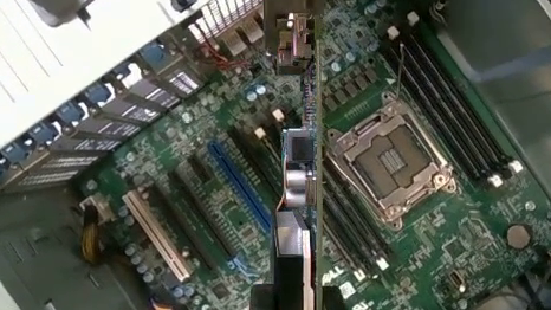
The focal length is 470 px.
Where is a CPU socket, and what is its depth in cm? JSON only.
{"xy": [389, 157], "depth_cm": 39.1}
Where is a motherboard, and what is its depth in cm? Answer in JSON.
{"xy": [436, 217], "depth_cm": 39.3}
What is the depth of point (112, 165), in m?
0.397
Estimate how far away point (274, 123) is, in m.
0.386
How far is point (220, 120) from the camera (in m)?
0.395
